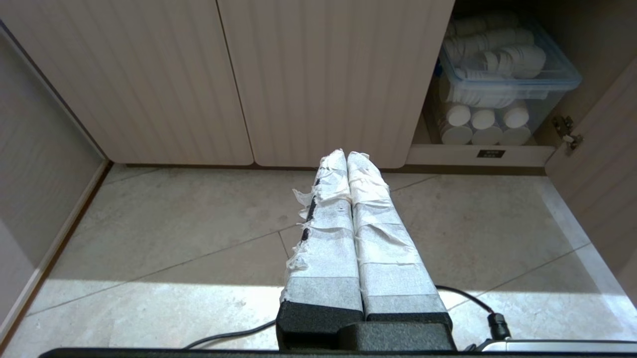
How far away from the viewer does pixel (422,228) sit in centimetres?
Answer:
~84.6 centimeters
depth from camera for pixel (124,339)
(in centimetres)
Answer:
~67.3 centimeters
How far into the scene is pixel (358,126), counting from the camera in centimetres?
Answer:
~78.5 centimeters
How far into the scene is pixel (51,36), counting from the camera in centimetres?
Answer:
~62.0 centimeters
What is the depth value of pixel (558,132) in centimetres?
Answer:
~83.1 centimeters
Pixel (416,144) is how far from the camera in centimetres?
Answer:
~88.4 centimeters
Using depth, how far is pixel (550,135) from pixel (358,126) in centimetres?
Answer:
~53.6 centimeters
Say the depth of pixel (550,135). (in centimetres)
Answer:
~86.8 centimeters
